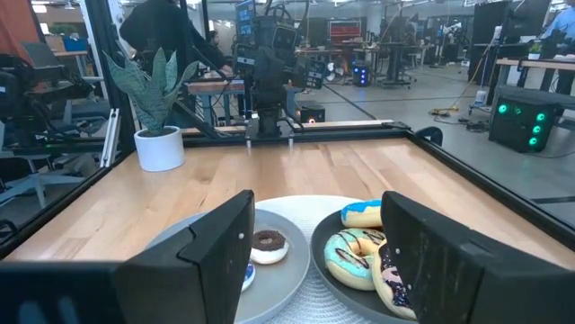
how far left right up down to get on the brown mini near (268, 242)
Left: 3.4cm; down: 15.5cm.
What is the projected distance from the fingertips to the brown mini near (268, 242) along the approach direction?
Approximately 19.8cm.
